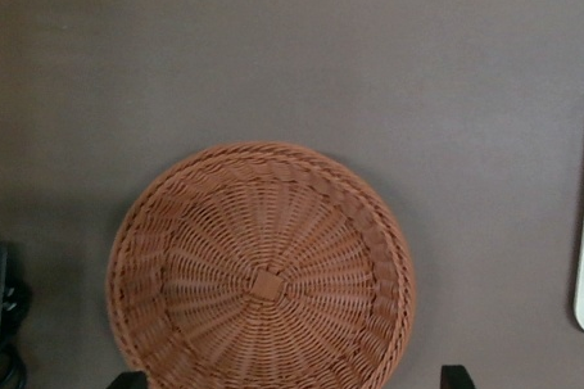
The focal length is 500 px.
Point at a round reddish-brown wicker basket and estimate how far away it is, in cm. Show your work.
Position in the image: (262, 280)
Edge pixels: (107, 290), (413, 290)
Apparent span = 413 − 107 = 306 px
True span ≈ 28.9 cm
Distance = focal length × true span ÷ apparent span = 500 × 28.9 ÷ 306 = 47.2 cm
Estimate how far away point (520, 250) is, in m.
0.53
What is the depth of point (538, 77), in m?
0.51
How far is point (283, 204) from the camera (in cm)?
50.1
